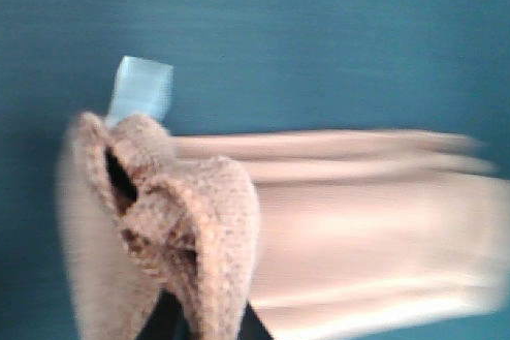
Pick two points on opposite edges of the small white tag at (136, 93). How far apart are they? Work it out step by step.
Actual size ≈ 2.8 cm
Opposite edges: (112, 88), (170, 101)
Size in pixels = sqrt((170 - 112)^2 + (101 - 88)^2) = 59 px
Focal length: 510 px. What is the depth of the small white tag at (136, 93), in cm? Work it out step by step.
Depth = focal length * actual size / size in pixels = 510 * 2.8 / 59 = 24.2 cm
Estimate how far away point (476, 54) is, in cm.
33.2
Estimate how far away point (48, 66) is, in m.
0.231
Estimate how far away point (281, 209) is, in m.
0.266
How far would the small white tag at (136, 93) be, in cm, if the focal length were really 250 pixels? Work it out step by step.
Depth = focal length * actual size / size in pixels = 250 * 2.8 / 59 = 11.9 cm
